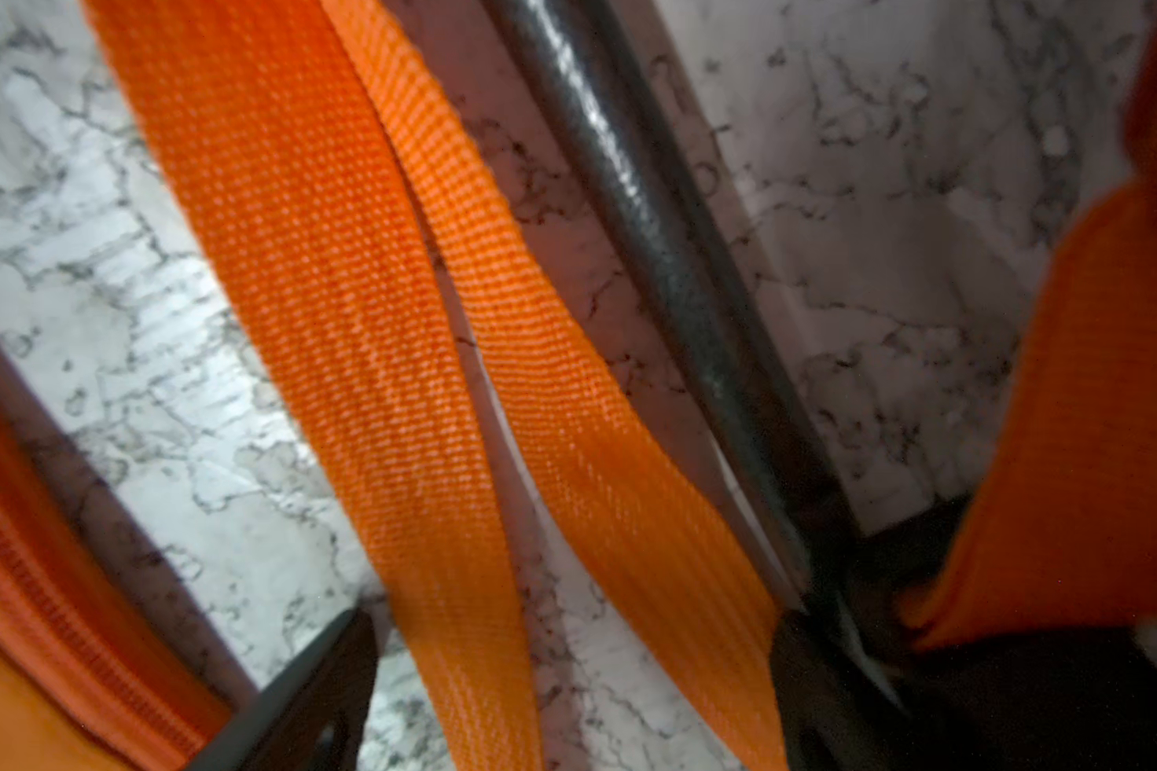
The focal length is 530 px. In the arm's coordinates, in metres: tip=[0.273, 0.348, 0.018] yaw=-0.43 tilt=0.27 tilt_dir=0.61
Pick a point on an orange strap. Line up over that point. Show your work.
Orange strap: pixel (285, 97)
Where the gripper would land: (580, 632)
Error right in the image: about -0.040 m
Error up in the image: about 0.085 m
Image right, in the arm's axes = (cos(yaw), sin(yaw)) = (cos(-0.43), sin(-0.43)) = (0.909, -0.417)
Image up, in the arm's axes = (-sin(yaw), cos(yaw)) = (0.417, 0.909)
Move = error right * image right + error up * image up = -0.040 * (0.909, -0.417) + 0.085 * (0.417, 0.909) = (-0.001, 0.094) m
Target = tip + move = (0.273, 0.348) + (-0.001, 0.094) = (0.272, 0.442) m
Distance to move = sqrt((-0.001)^2 + 0.094^2) = 0.094 m
Lined up before the move (within 0.02 m)? 0.094 >= 0.02, so no
